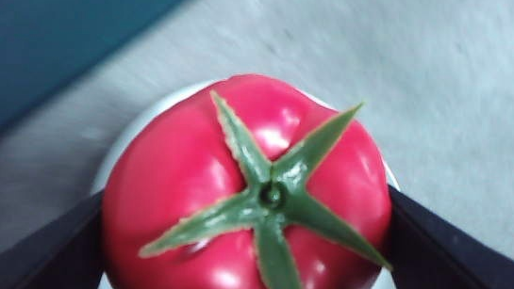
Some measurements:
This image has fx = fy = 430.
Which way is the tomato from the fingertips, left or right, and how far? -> 1.8 cm to the left
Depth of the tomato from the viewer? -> 10.7 cm
